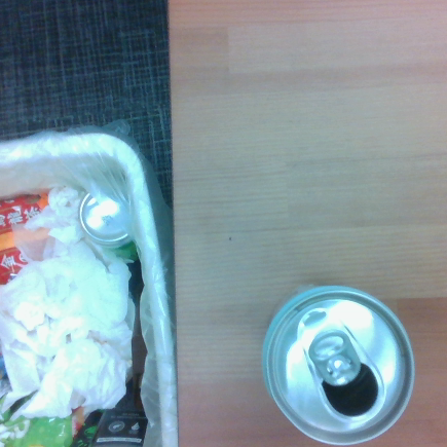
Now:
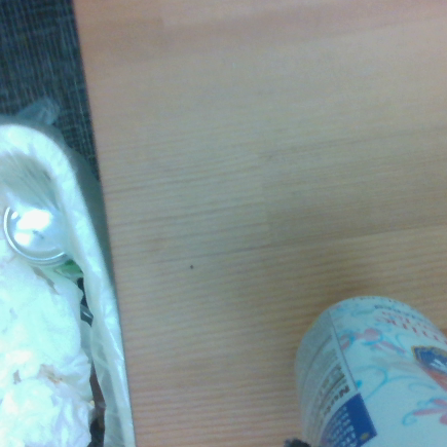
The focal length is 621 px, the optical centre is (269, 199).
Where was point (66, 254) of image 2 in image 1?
[128, 236]
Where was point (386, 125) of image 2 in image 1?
[379, 151]
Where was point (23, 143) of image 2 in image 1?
[109, 147]
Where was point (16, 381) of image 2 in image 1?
[68, 341]
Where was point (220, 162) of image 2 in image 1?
[258, 166]
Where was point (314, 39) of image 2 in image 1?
[333, 87]
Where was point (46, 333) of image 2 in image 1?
[98, 305]
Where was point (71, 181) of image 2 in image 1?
[141, 178]
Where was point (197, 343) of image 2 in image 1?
[229, 293]
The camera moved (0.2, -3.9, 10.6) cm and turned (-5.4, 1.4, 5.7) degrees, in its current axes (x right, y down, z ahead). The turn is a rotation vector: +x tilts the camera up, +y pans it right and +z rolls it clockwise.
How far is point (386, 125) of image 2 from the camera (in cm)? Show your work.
In image 1: (379, 151)
Lens distortion: small
Corrected for the turn = (379, 151) rotated by (5.4, -1.4, -5.7) degrees = (356, 82)
Shift in y = 82 - 125 = -43 px
Pixels from centre = 82 - 199 = -117 px
Depth = (focal length × move down - pixels from centre × move ahead) / shift = (621 × (-3.9) - (-117) × 10.6) / (-43) = (-2421.9 - (-1240.2)) / (-43) = -1181.7 / (-43) = 27.5 cm
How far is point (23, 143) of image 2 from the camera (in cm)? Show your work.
In image 1: (109, 147)
Lens distortion: small
Corrected for the turn = (109, 147) rotated by (5.4, -1.4, -5.7) degrees = (83, 104)
Shift in x = 83 - 23 = 60 px
Pixels from centre = 83 - 269 = -186 px
Depth = (focal length × move right - pixels from centre × move ahead) / shift = (621 × 0.2 - (-186) × 10.6) / 60 = (124.2 - (-1971.6)) / 60 = 2095.8 / 60 = 34.9 cm
